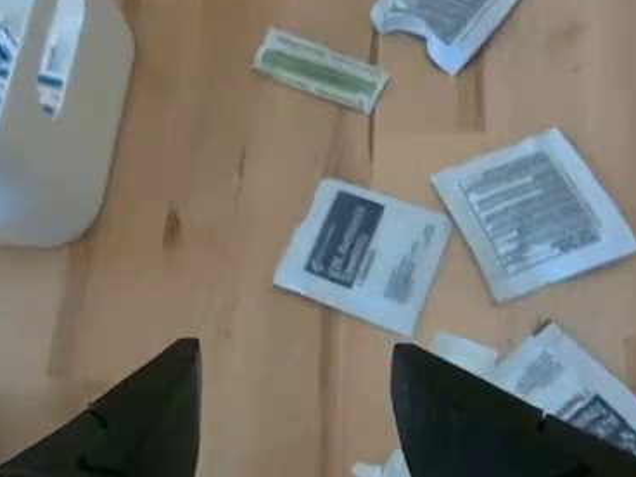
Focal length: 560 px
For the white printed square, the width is 5.5 cm.
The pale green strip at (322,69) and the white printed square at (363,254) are 8.9 cm apart.
